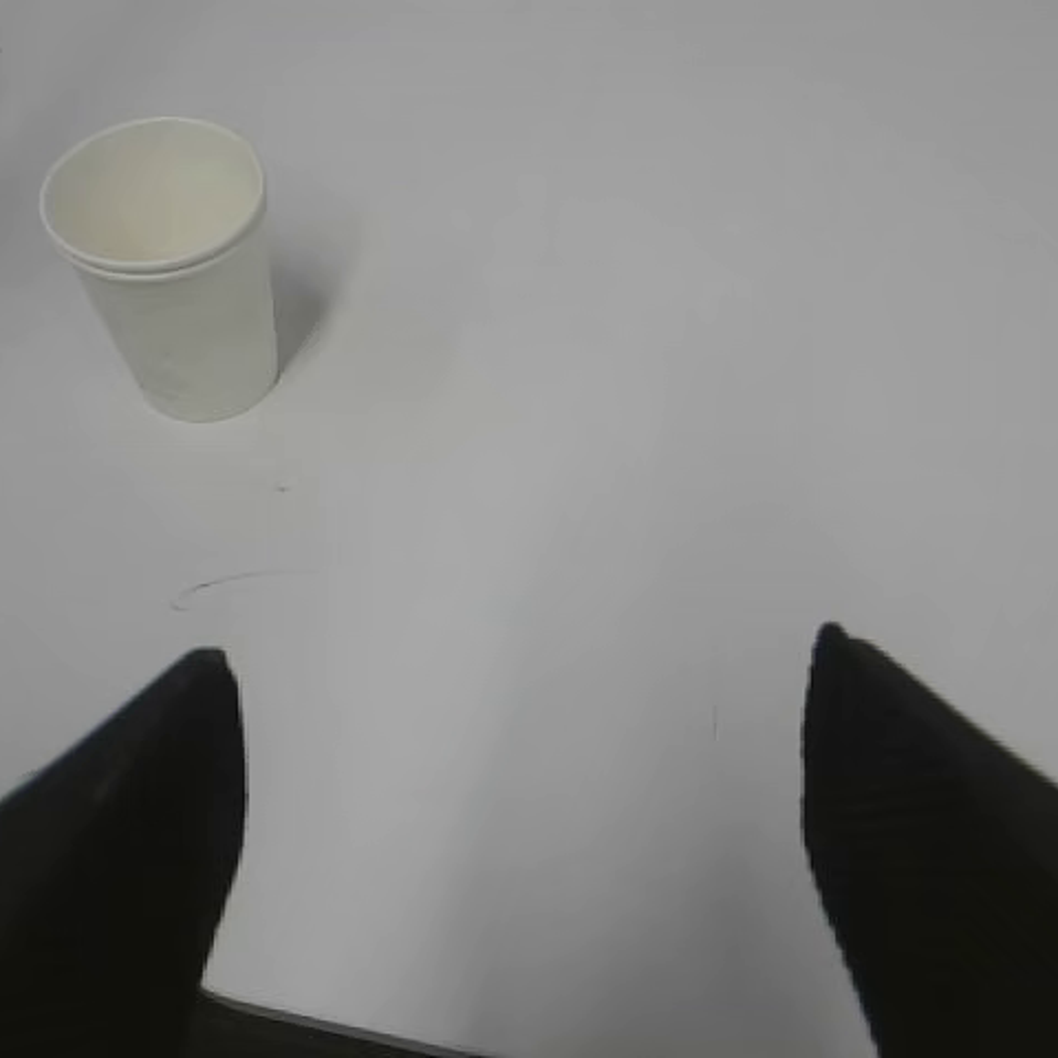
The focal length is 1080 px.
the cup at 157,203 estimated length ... 0.105 metres
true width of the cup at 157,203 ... 0.063 metres
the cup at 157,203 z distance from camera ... 0.388 metres
